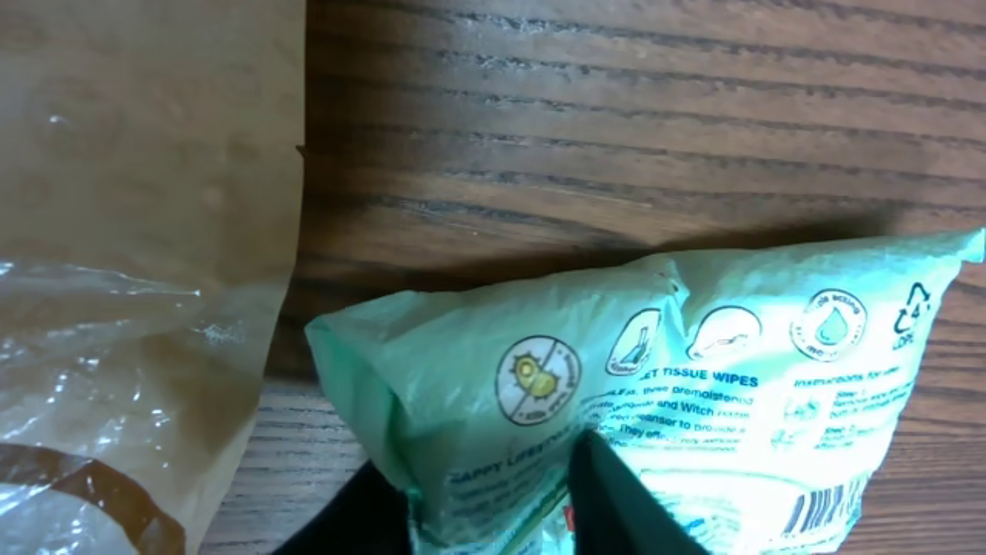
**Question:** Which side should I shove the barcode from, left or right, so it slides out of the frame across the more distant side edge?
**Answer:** right

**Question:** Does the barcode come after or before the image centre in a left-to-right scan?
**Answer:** after

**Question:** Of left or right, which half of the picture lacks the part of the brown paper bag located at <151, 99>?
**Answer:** right

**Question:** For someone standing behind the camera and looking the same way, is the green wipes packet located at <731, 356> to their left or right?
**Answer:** right

